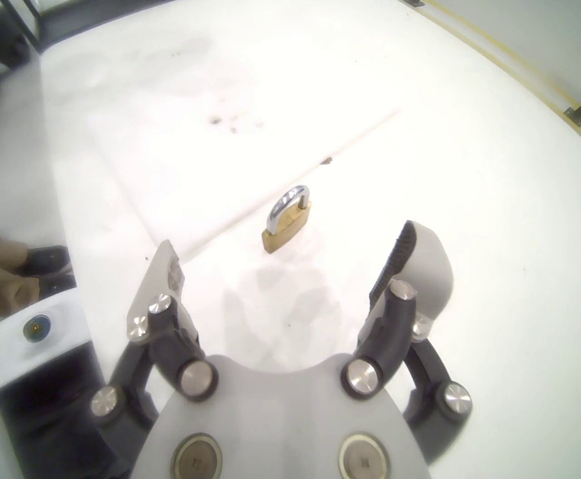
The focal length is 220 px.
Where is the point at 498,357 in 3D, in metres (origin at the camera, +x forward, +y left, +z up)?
(0.160, -0.165, -0.100)

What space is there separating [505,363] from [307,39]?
0.443 meters

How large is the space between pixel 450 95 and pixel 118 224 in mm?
406

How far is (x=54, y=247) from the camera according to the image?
0.179 metres

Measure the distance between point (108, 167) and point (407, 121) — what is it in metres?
0.331

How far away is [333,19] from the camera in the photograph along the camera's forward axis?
1.097 ft

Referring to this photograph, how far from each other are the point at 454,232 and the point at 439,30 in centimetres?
36.9

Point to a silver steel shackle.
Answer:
[280,211]

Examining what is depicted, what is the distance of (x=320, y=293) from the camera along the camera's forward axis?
0.176m

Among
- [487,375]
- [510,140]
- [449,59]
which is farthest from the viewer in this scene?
[449,59]

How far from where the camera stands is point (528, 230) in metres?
0.200

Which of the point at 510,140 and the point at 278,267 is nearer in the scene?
the point at 278,267

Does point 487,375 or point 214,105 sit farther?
point 214,105

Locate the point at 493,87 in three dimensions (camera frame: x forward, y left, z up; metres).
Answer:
(0.279, -0.282, 0.198)

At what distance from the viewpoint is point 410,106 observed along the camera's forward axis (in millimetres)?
261

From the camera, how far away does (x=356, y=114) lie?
0.254m

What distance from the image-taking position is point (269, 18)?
0.335 metres

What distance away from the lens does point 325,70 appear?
28.6 centimetres
